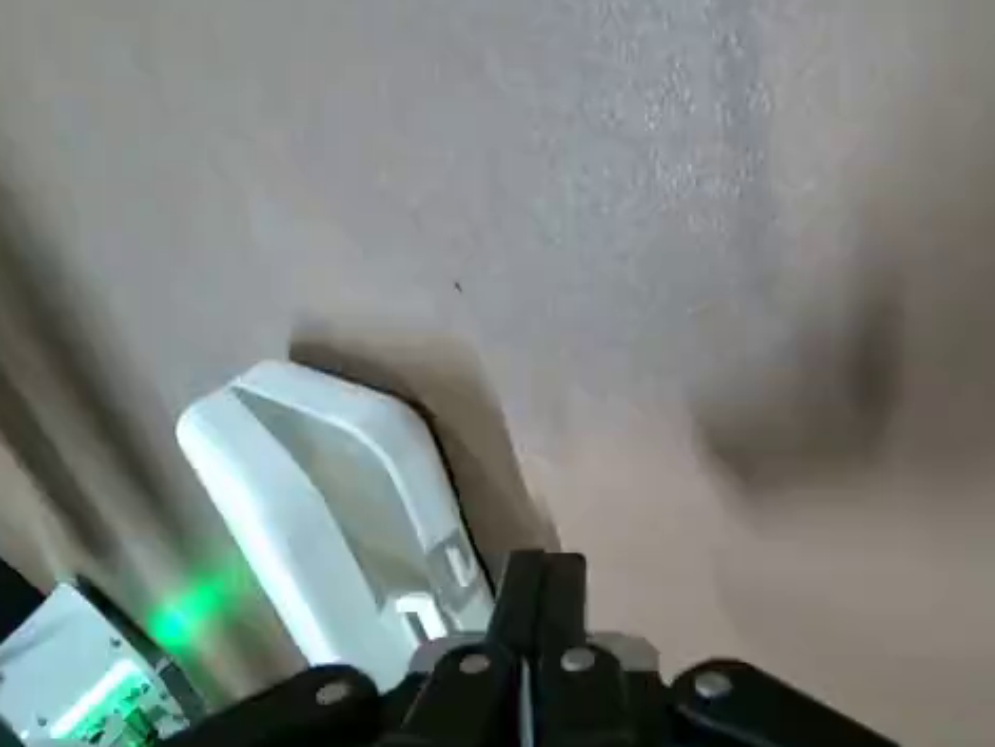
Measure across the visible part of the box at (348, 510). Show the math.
True size ≈ 5.8 cm
Endpoints: (249, 568), (439, 458)
Apparent size = sqrt((439 - 249)^2 + (568 - 458)^2) = 220 px
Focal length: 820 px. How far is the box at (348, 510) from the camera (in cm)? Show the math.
Depth = focal length * true size / apparent size = 820 * 5.8 / 220 = 21.6 cm
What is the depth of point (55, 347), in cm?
39.6
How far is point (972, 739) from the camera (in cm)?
16.2
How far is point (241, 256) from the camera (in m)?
0.231
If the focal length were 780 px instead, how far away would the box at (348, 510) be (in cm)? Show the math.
Depth = focal length * true size / apparent size = 780 * 5.8 / 220 = 20.6 cm
